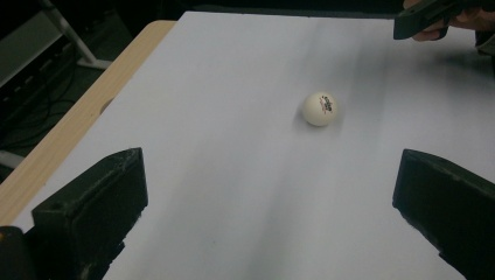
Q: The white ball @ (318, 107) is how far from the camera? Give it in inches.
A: The z-distance from the camera to the white ball @ (318, 107) is 10.9 inches.
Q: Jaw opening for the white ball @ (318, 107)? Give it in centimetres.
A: From the image, the width of the white ball @ (318, 107) is estimated at 3.8 centimetres.
